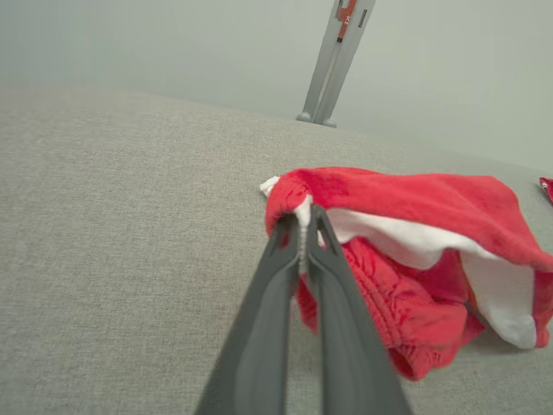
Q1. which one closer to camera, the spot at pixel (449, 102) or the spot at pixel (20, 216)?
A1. The spot at pixel (20, 216)

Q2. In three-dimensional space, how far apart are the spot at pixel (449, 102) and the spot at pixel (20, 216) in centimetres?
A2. ~88 cm

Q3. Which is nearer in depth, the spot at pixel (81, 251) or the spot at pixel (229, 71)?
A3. The spot at pixel (81, 251)

